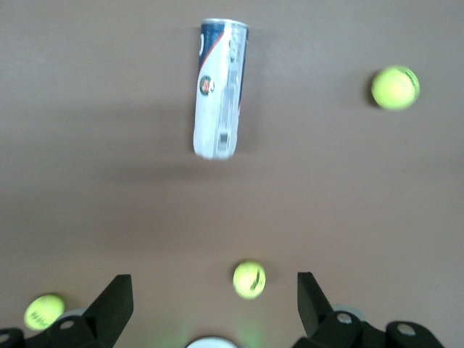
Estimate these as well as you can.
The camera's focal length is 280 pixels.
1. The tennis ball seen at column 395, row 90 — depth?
That's 0.447 meters.
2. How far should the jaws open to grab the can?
Approximately 0.070 meters.
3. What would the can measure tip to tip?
Around 0.210 meters, longest side.
